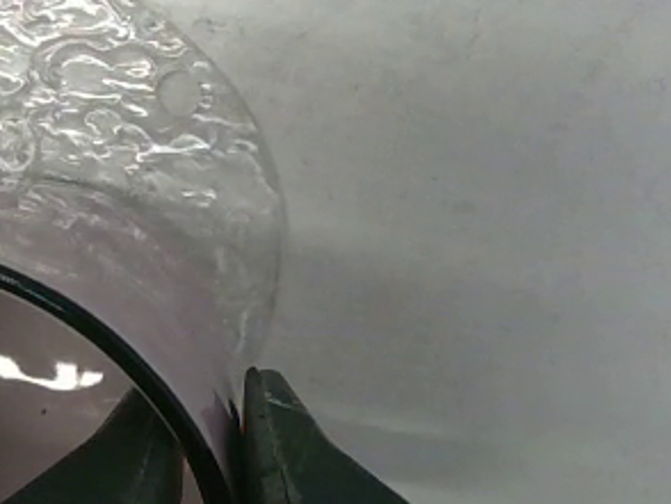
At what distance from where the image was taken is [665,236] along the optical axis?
0.200 meters

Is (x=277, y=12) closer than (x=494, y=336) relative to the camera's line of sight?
Yes

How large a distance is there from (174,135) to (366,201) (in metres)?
0.042

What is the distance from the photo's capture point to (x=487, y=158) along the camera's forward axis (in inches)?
7.57

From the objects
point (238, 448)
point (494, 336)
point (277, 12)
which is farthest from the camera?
point (494, 336)

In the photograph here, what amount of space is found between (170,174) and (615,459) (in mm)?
120

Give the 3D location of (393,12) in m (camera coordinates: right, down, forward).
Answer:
(0.011, -0.048, 0.183)

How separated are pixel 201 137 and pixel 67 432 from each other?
0.221ft

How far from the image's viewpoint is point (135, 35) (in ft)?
0.585

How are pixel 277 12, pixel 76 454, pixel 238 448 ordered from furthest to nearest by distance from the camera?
pixel 277 12 → pixel 238 448 → pixel 76 454

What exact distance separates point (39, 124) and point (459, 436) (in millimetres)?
115

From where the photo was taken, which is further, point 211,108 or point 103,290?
point 211,108

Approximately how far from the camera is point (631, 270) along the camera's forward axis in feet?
0.661

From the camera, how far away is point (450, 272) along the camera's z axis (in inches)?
7.77

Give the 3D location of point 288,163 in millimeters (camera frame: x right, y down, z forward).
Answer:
(-10, -18, 188)

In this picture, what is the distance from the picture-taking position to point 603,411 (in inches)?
8.22

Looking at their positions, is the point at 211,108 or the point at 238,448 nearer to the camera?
the point at 238,448

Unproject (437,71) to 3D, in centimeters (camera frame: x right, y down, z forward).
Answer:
(2.0, -3.7, 18.7)

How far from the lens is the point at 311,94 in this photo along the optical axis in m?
0.185

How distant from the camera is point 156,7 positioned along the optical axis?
178 millimetres

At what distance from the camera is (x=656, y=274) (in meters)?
0.202

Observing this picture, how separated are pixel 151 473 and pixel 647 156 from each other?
5.42 inches

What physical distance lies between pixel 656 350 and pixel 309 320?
7.7cm
